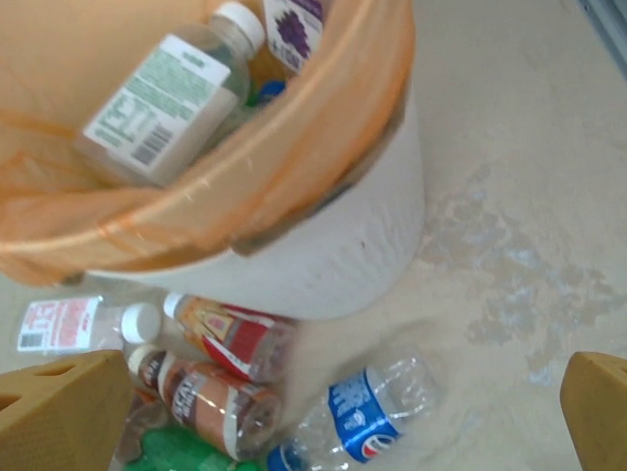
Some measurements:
> When laying out callouts, which side of the white-capped bottle at <174, 108>, right or left, is nearer the gripper?
Right.
> If the robot collected items in top-down order as shown in the photo, which of the white cap at <233, 11> or the white-capped bottle at <174, 108> would be collected later?
The white-capped bottle.
> A crop window starts centred on the image; to bring it closer to the bin at <74, 36>, should it slide right or left?
Left.
